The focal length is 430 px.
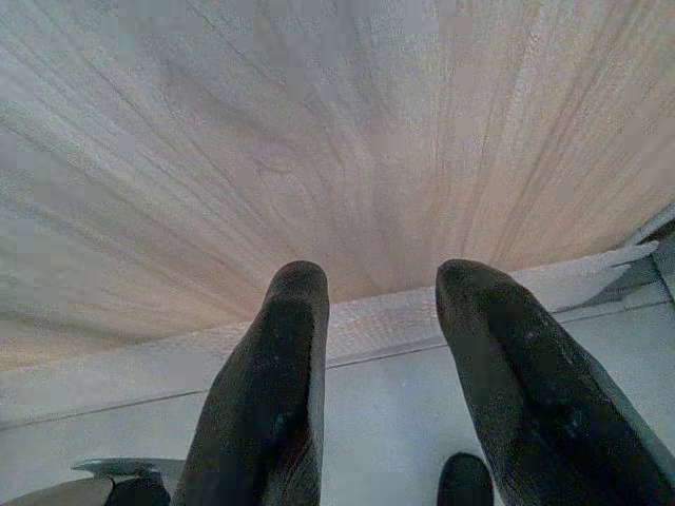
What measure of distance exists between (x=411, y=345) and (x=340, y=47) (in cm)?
57.3

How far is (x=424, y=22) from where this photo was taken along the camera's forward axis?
0.411 ft

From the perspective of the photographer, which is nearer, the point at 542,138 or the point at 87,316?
the point at 542,138

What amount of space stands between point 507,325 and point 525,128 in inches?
5.67

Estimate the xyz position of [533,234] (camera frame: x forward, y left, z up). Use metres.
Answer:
(0.318, -0.150, 0.007)

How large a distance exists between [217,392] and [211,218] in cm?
16.6

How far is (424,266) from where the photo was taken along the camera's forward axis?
34.6cm

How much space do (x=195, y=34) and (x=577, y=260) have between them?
0.385 meters

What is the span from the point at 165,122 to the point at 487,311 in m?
0.128

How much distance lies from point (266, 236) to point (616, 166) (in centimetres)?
20.2

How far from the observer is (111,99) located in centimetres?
13.5

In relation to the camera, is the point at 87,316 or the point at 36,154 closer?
the point at 36,154

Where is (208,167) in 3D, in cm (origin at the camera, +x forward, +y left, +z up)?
(17.6, 5.4, 3.2)

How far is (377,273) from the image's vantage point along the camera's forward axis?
344 mm

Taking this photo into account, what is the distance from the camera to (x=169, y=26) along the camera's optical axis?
11.5 cm

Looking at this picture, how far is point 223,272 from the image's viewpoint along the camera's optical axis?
29.0 cm

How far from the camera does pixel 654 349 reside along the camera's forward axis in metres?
0.607

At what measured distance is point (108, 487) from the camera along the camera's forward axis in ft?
1.202

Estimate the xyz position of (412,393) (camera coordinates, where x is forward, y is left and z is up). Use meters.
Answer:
(0.651, -0.119, -0.233)

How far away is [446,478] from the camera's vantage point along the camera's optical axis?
0.613 m

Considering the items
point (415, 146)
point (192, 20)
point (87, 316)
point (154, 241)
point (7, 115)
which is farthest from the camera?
point (87, 316)

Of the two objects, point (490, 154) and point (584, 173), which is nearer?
point (490, 154)

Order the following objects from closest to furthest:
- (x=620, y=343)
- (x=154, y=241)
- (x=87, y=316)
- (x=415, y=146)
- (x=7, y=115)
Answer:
(x=7, y=115) → (x=415, y=146) → (x=154, y=241) → (x=87, y=316) → (x=620, y=343)
